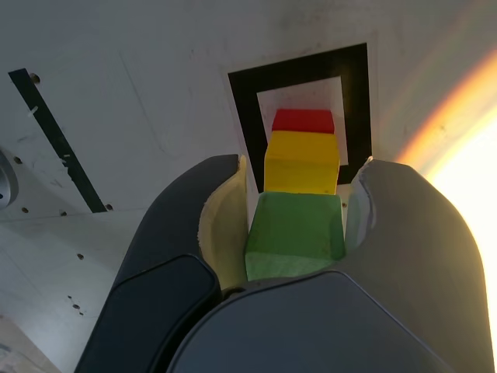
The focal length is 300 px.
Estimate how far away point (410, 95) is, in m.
0.210
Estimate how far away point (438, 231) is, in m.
0.070
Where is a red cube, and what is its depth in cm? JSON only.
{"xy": [303, 120], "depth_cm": 21.3}
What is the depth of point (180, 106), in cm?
24.7
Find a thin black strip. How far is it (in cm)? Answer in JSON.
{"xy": [54, 140], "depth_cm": 28.9}
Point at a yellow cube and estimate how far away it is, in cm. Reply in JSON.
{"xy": [302, 163], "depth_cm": 17.2}
